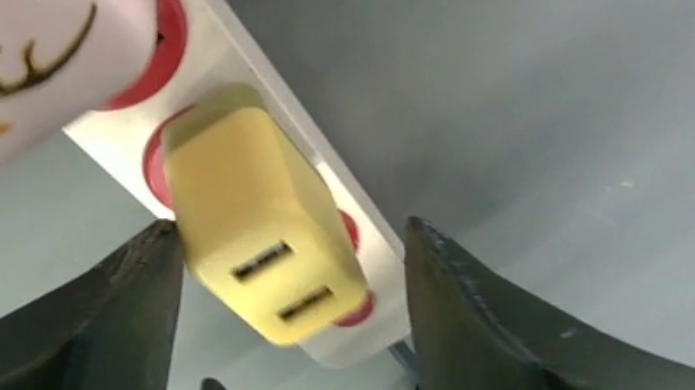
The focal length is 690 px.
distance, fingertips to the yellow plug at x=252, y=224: 2.1 centimetres
